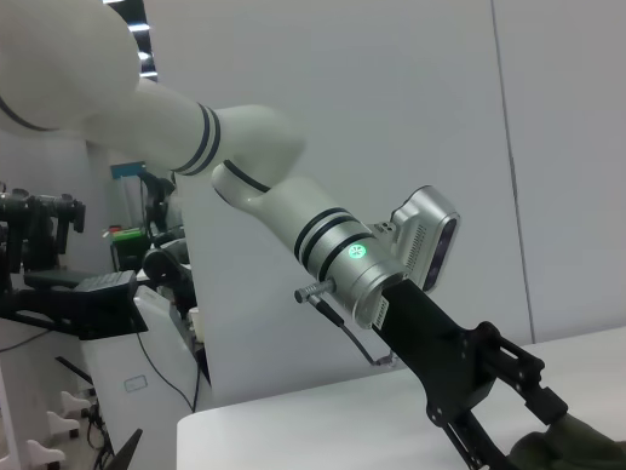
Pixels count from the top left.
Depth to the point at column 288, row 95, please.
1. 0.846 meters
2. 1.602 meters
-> 1
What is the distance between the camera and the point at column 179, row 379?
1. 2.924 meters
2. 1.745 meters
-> 2
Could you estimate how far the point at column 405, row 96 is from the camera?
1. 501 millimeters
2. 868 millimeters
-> 2
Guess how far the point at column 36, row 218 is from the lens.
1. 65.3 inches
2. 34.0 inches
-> 1
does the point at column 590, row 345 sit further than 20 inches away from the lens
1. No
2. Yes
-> 2
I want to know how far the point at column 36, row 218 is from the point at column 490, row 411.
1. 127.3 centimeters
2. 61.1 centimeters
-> 1
